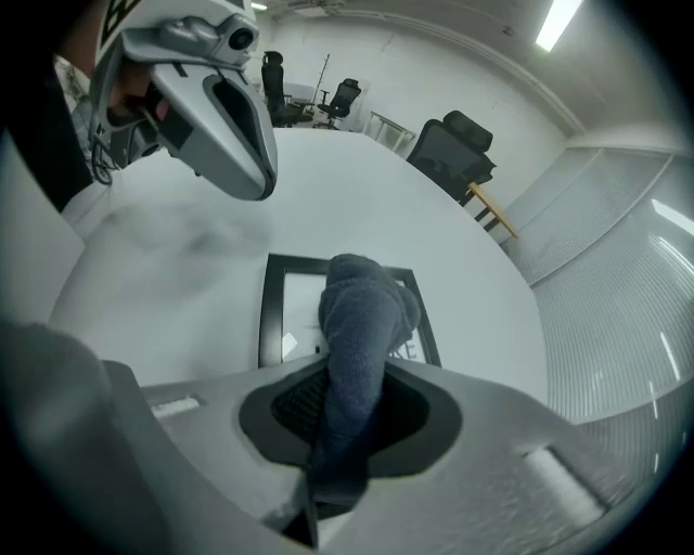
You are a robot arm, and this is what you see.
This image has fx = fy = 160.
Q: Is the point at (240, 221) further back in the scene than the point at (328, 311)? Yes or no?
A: yes
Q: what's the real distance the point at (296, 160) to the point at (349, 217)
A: around 16.0 centimeters
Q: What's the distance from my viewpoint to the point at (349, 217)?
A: around 21.6 centimeters
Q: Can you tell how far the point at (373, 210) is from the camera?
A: around 25.0 centimeters
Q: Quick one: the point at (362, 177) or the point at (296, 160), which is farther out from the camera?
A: the point at (362, 177)
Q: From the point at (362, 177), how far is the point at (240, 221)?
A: around 25.6 centimeters
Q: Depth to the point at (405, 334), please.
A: around 11.0 centimeters
